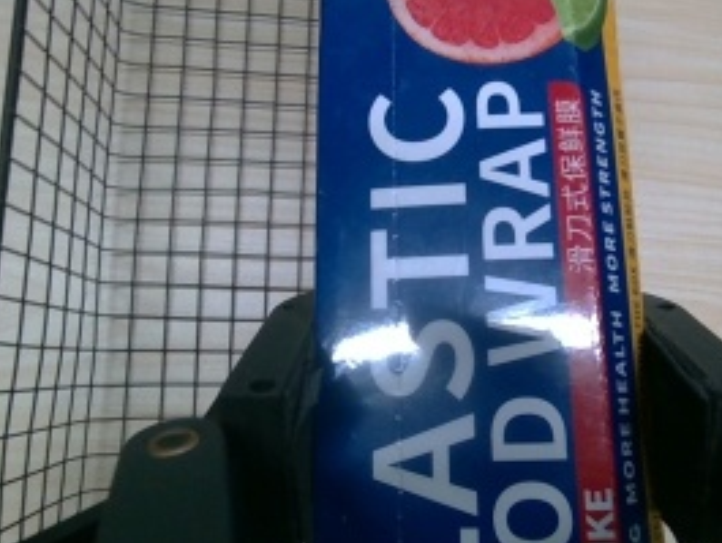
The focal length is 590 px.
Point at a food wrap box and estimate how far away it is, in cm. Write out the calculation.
Position in the image: (486, 522)
Edge pixels: (317, 297), (638, 297)
Span in the image = 638 - 317 = 321 px
Physical span ≈ 4.6 cm
Depth = focal length × physical span / span in the image = 590 × 4.6 / 321 = 8.5 cm
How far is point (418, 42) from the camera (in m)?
0.092
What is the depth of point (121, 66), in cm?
24.4
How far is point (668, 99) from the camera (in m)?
0.280
